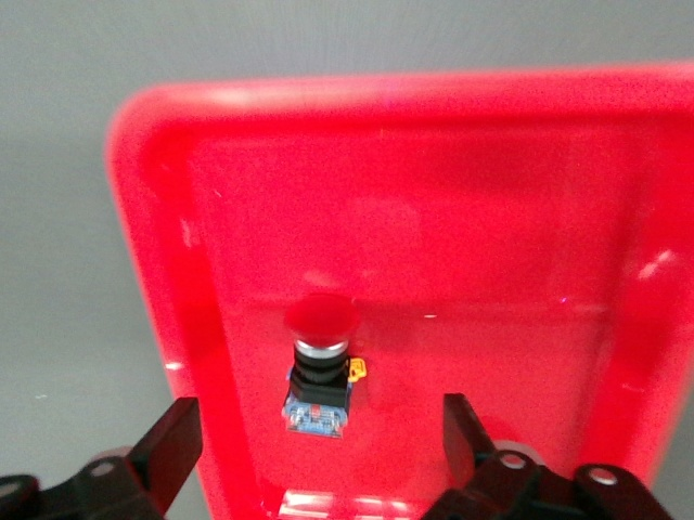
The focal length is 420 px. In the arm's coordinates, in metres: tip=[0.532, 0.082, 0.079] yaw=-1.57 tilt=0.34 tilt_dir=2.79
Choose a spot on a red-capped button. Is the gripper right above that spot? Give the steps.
Red-capped button: at (321, 320)
Where the gripper would land: (344, 336)
Error right in the image: about -0.015 m
Error up in the image: about 0.000 m
Image right, in the arm's axes = (cos(yaw), sin(yaw)) = (cos(-1.57), sin(-1.57)) = (0.001, -1.000)
Image up, in the arm's axes = (-sin(yaw), cos(yaw)) = (1.000, 0.001)
Move = error right * image right + error up * image up = -0.015 * (0.001, -1.000) + 0.000 * (1.000, 0.001) = (0.000, 0.015) m
New position = tip + move = (0.532, 0.082) + (0.000, 0.015) = (0.532, 0.097) m
Distance to move = sqrt(0.000^2 + 0.015^2) = 0.015 m
Lined up (within 0.02 m)? 0.015 < 0.02, so yes
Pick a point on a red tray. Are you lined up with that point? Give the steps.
Red tray: at (500, 217)
Where the gripper would land: (344, 336)
Error right in the image: about 0.076 m
Error up in the image: about 0.060 m
Image right, in the arm's axes = (cos(yaw), sin(yaw)) = (cos(-1.57), sin(-1.57)) = (0.001, -1.000)
Image up, in the arm's axes = (-sin(yaw), cos(yaw)) = (1.000, 0.001)
Move = error right * image right + error up * image up = 0.076 * (0.001, -1.000) + 0.060 * (1.000, 0.001) = (0.060, -0.076) m
New position = tip + move = (0.532, 0.082) + (0.060, -0.076) = (0.592, 0.006) m
Distance to move = sqrt(0.060^2 + (-0.076)^2) = 0.097 m
Lined up (within 0.02 m)? 0.097 >= 0.02, so no
